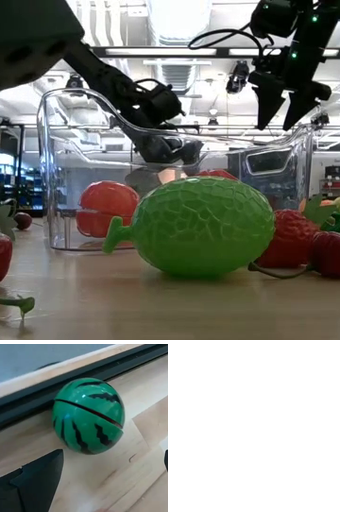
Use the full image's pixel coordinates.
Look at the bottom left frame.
How far away does the striped green melon near (88,415) sit from the point where this was shot in centimeters? 10.6 centimeters
Please report the distance between the lens and the spot at pixel (32,430). Give it in centimeters. 14.8 centimeters
Tell me the distance between the camera and the spot at pixel (87,412). Give it in centimeters. 10.6 centimeters
Please verify whether the lens is less than 10 centimeters from the spot at pixel (114,467). (Y/N) N
distance the spot at pixel (87,412) and the spot at pixel (92,484)
Give it in centimeters. 8.0 centimeters
Is the spot at pixel (58,477) more than 6 centimeters from where the picture was taken? (Y/N) Y
What depth does the camera see the spot at pixel (38,430) at in centimeters? 15.0 centimeters
